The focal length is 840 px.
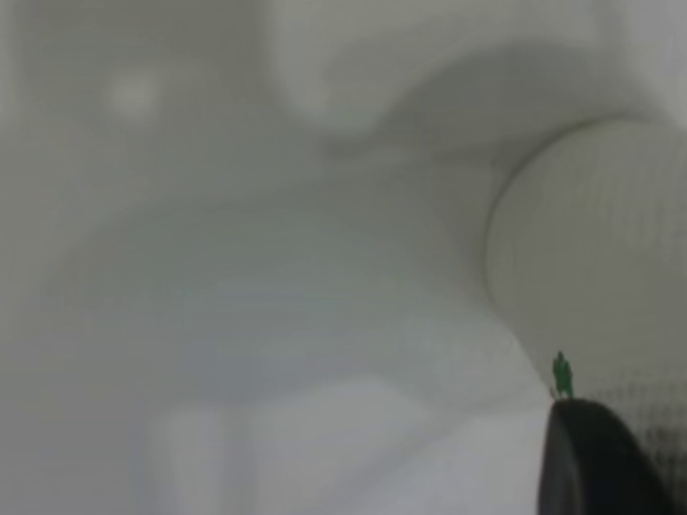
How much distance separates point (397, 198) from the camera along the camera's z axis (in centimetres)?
21.3

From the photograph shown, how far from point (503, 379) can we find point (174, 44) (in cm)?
12.7

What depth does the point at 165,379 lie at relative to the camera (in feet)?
0.70

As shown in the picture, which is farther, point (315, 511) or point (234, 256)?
point (315, 511)

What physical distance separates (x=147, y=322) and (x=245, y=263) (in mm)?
28

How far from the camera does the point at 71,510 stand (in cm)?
21.7

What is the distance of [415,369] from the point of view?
9.09 inches

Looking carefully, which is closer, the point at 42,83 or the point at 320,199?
the point at 42,83

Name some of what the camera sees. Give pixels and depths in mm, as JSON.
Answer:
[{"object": "cup", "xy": [639, 246], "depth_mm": 145}]

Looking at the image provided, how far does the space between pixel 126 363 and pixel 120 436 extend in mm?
21

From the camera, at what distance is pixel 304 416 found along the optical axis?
0.23 meters

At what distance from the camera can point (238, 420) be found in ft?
0.73

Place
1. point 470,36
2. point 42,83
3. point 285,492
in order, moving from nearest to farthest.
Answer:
point 42,83 < point 470,36 < point 285,492

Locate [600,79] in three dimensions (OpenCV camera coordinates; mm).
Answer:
(64, -45, 217)

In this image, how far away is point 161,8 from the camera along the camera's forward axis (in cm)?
18.5

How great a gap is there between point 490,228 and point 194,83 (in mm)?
84

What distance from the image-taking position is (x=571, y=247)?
16.3 centimetres

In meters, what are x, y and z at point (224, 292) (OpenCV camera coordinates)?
(-0.030, 0.009, 0.209)
